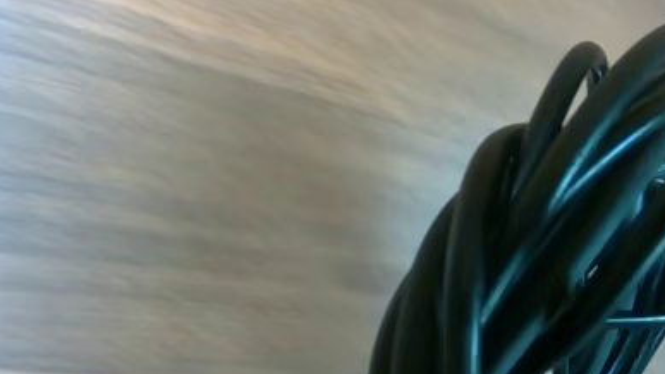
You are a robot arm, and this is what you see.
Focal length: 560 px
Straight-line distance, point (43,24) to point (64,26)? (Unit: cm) 0.6 cm
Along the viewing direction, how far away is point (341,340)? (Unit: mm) 247 mm
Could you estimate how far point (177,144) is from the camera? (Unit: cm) 21.9 cm
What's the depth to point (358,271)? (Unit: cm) 24.7 cm
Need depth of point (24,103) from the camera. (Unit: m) 0.202 m
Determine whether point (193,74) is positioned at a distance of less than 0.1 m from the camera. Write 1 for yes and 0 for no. 0
